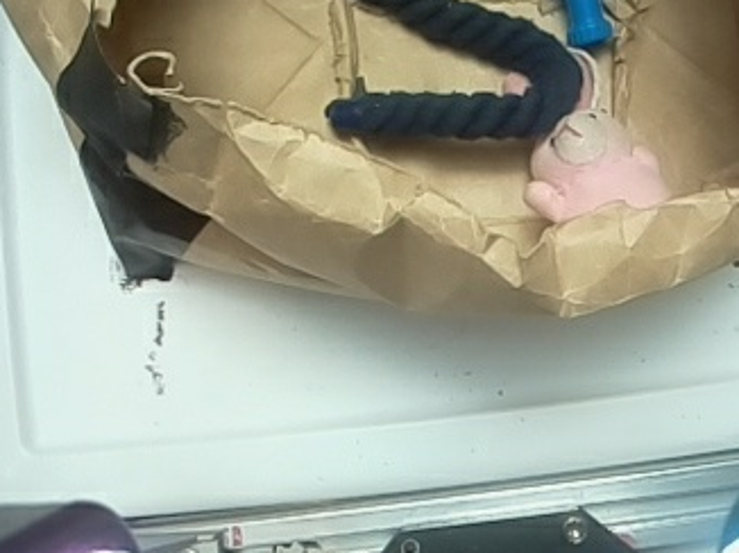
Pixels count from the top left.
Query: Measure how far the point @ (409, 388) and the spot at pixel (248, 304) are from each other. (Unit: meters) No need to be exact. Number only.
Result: 0.07
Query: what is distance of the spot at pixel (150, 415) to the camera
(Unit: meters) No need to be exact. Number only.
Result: 0.30
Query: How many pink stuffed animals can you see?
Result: I can see one pink stuffed animal.
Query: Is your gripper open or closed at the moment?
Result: Can't tell from this view.
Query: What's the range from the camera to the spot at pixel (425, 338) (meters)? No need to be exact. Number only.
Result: 0.29
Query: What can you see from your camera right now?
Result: I see an open brown paper bag on a white surface, holding a pink stuffed animal, a dark navy twisted rope-like item and part of a blue object, with some metal and black hardware along the bottom edge of the view.
